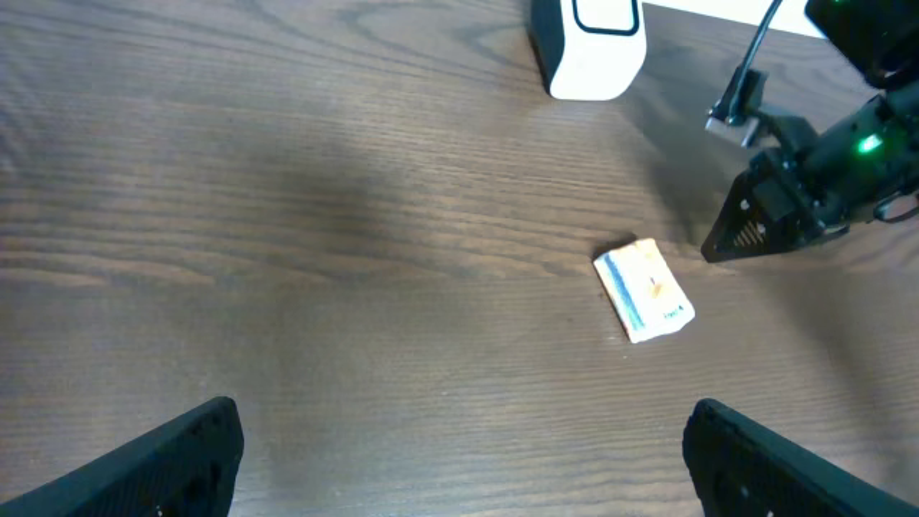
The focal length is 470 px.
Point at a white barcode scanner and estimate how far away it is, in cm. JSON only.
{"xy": [585, 30], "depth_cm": 40.4}
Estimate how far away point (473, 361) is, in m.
0.335
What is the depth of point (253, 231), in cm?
32.3
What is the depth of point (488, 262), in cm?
36.8
